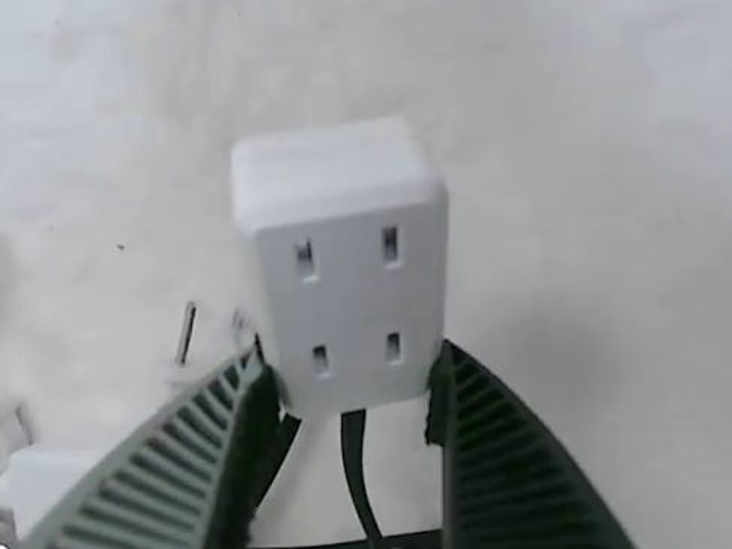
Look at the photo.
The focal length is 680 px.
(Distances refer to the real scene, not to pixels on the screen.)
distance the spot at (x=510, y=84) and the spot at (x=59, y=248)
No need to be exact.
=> Roughly 119 mm in a straight line.
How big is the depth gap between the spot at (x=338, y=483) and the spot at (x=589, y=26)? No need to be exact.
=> It's 34 mm farther away.
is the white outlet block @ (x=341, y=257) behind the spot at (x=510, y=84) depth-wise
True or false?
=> false
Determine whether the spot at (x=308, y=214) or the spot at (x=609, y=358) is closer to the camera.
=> Closer: the spot at (x=308, y=214)
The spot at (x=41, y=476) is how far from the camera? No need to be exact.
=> Somewhere near 167 mm.
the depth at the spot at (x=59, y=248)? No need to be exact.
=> Maybe 174 mm.
